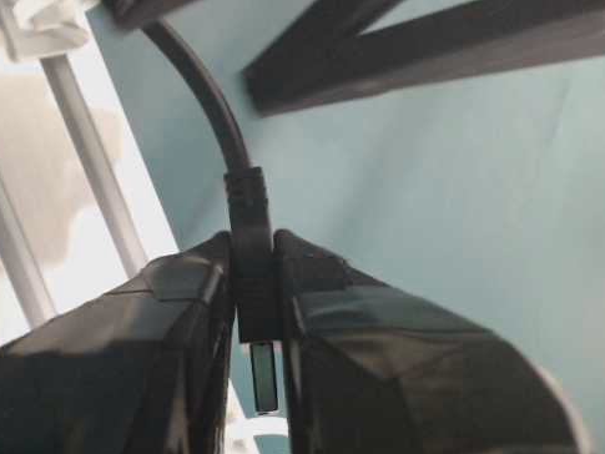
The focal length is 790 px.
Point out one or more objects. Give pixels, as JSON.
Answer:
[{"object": "USB cable", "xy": [211, 106]}]

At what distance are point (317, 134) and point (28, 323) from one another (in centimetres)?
14.2

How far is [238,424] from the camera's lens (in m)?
0.21

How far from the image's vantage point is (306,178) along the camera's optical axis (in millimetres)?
290

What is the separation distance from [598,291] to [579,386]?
0.05 meters

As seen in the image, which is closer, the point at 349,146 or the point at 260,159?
the point at 260,159

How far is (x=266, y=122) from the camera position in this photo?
28.2cm

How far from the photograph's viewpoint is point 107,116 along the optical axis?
0.692 feet

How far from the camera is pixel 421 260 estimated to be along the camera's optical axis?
325 mm

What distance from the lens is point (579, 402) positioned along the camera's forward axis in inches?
15.11

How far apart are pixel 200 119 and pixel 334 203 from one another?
6.4 cm

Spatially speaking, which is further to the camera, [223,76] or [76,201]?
[223,76]

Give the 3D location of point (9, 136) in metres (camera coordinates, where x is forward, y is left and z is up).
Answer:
(0.192, 0.072, 0.022)

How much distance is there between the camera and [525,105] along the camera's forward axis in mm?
392

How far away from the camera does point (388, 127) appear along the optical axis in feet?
1.06

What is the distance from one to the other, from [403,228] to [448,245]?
2.8 centimetres

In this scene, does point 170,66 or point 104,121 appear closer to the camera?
point 104,121

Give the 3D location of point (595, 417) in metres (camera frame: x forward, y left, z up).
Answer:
(0.391, -0.141, -0.092)
